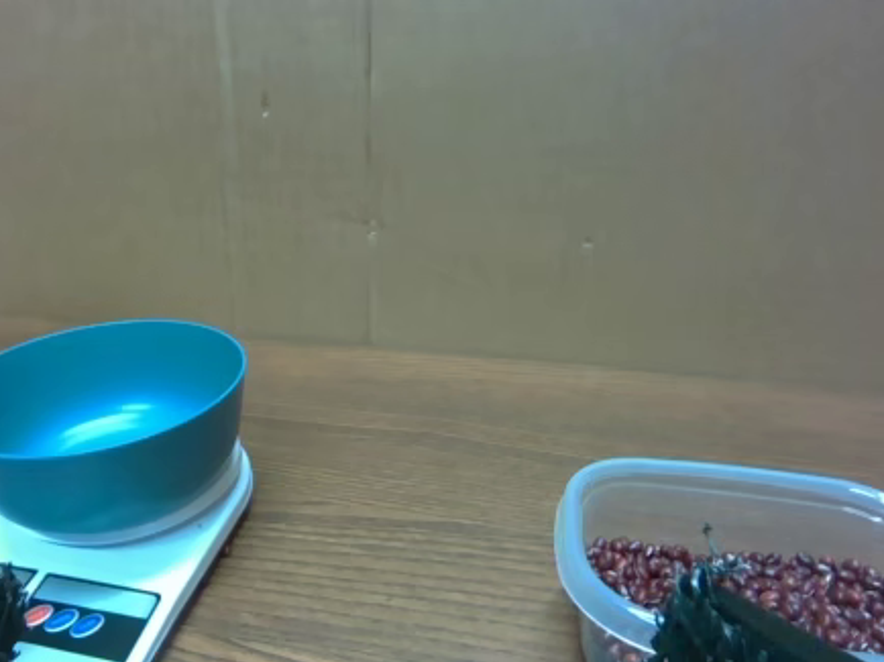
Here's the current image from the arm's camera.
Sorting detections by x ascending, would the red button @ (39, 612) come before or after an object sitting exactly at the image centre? Before.
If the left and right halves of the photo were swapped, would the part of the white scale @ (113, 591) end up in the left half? No.
